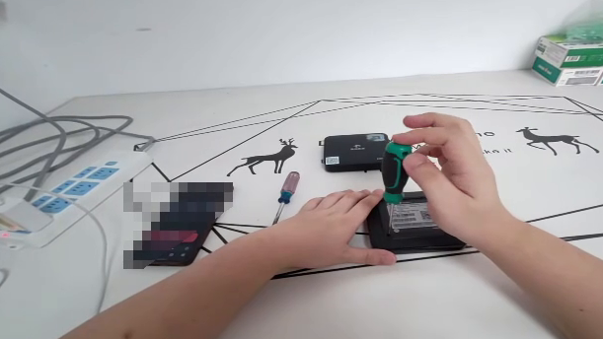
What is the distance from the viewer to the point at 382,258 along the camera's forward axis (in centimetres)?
30.6

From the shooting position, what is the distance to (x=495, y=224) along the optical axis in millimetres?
212

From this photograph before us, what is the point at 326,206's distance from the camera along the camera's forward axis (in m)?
0.364

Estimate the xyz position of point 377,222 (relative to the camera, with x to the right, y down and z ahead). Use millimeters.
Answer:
(90, 82, 347)

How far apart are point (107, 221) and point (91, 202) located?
54 millimetres

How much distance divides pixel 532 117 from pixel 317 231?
529 millimetres

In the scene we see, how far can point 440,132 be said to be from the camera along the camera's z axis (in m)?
0.217

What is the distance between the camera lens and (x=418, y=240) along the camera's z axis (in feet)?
1.053

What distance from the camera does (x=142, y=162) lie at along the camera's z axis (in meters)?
0.584

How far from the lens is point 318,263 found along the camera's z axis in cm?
30.6

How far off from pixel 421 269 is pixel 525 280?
0.103 metres

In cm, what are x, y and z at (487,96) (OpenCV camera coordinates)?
(38.8, -20.3, 60.8)

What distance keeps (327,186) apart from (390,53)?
2.832ft

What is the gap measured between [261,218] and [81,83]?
0.782 m

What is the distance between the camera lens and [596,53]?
0.579m

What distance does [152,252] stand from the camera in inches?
15.04

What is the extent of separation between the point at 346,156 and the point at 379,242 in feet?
0.660

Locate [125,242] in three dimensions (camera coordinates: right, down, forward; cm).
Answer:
(-20.9, 12.0, 41.3)
